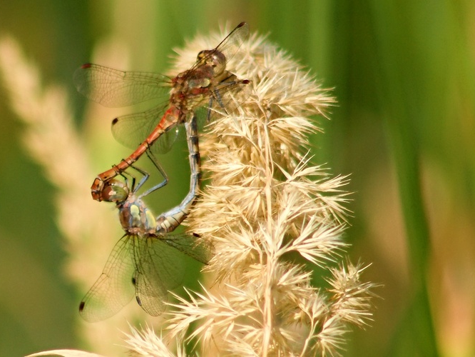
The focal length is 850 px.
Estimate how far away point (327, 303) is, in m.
0.136
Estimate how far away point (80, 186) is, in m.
0.171
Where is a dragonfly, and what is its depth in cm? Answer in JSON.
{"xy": [147, 247], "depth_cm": 18.2}
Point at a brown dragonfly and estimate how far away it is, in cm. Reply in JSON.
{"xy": [163, 113], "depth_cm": 19.1}
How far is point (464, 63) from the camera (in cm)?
18.7
